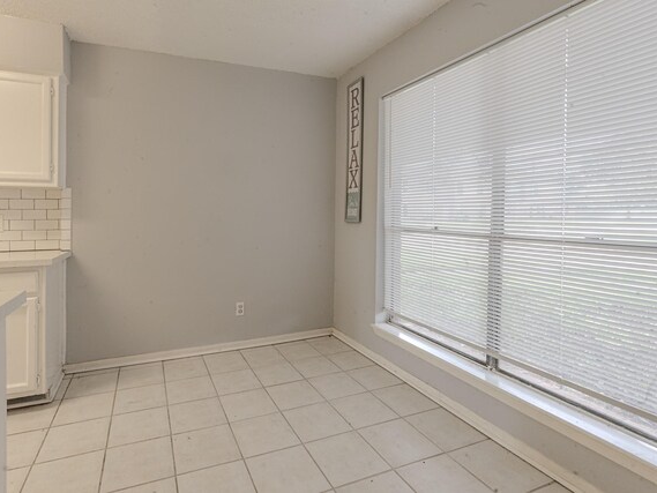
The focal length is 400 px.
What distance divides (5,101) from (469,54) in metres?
2.90

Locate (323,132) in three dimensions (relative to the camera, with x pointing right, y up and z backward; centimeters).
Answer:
(-4, 107, -374)

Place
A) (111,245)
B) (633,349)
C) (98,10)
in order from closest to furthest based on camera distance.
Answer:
(633,349) < (98,10) < (111,245)

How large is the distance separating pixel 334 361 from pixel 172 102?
2.44m

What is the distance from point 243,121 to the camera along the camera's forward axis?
3.42m

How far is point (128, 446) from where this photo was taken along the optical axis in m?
2.04

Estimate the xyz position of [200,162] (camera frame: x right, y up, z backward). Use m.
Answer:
(-1.06, 0.69, -3.29)

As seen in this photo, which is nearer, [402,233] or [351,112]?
[402,233]

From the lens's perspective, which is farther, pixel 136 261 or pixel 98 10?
pixel 136 261

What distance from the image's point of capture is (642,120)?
1.51 m

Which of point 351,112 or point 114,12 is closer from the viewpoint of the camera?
point 114,12

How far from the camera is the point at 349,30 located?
9.13 ft

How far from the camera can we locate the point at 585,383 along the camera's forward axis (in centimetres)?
172

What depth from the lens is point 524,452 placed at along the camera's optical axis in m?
1.94

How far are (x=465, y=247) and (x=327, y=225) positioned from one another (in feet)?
5.60

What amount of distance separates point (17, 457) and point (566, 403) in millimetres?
2598

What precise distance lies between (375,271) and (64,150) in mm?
2457

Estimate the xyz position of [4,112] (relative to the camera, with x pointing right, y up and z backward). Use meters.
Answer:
(-2.09, 0.86, -2.57)

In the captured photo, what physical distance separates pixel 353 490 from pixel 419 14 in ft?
8.86

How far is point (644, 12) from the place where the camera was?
4.91 ft

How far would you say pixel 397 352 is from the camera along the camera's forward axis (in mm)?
2917

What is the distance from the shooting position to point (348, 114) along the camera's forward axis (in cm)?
356

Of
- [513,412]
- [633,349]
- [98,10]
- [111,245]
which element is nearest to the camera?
[633,349]
